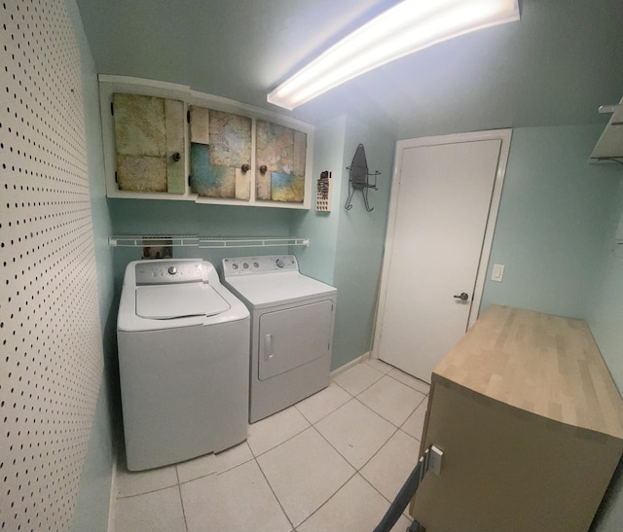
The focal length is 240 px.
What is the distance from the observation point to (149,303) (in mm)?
1494

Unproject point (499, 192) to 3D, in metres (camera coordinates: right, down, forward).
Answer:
(1.50, -0.59, 1.92)

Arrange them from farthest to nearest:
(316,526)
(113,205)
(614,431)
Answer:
(113,205) → (316,526) → (614,431)

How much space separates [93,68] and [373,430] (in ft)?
9.51

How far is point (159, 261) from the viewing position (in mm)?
1860

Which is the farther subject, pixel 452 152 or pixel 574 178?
pixel 452 152

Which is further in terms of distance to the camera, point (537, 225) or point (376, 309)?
point (376, 309)

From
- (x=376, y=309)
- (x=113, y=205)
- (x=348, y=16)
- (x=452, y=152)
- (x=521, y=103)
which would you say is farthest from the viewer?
(x=376, y=309)

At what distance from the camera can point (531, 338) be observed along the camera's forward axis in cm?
141

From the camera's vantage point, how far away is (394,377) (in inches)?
97.3

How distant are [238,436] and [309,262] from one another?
1514 mm

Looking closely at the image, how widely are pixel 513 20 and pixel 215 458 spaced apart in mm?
2555

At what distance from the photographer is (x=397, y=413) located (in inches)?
78.8

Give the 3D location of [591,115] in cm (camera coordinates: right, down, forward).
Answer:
(174, -94, 149)

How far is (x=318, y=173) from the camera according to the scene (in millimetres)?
2248

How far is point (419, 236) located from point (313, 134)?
4.56ft

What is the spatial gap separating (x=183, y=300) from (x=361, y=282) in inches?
63.6

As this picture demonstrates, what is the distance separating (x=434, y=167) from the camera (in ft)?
7.21

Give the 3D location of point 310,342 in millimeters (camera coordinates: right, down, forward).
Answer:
(-12, 636, 1990)

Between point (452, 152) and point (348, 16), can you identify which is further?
point (452, 152)

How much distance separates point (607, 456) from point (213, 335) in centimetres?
166

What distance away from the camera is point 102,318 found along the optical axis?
49.4 inches

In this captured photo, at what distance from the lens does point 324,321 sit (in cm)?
205
